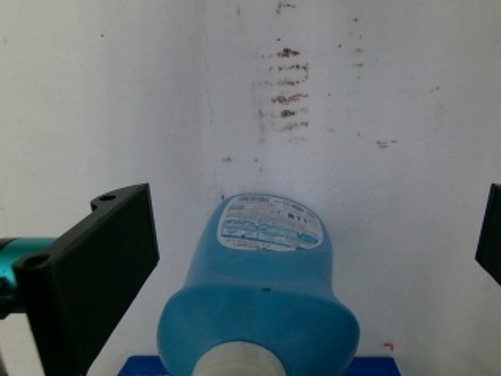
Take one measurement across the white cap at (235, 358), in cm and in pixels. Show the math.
Physical size ≈ 2.4 cm
Edge pixels: (201, 358), (276, 358)
Apparent size = 276 - 201 = 75 px
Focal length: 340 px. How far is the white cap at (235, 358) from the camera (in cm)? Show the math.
Distance from the camera = focal length · physical size / apparent size = 340 · 2.4 / 75 = 10.9 cm
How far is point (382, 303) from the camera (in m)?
0.307
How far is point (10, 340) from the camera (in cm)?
30.6
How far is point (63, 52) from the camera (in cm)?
25.7
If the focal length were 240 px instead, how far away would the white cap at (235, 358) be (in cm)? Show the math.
Distance from the camera = focal length · physical size / apparent size = 240 · 2.4 / 75 = 7.7 cm
